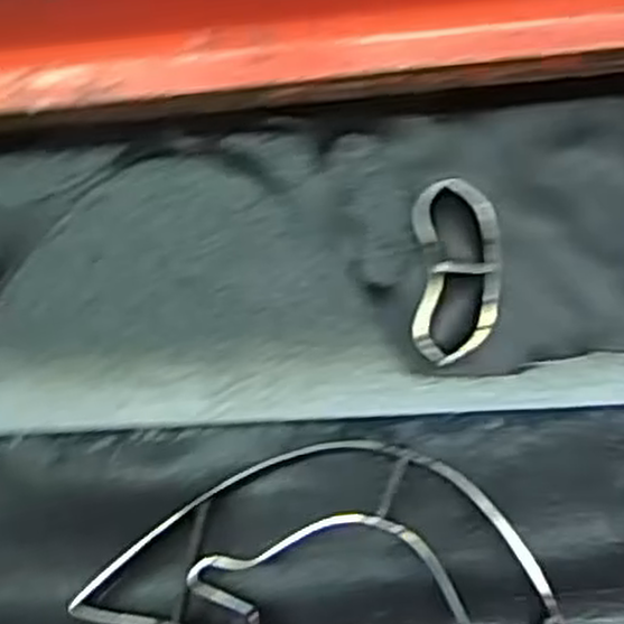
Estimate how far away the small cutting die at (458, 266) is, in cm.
40.8
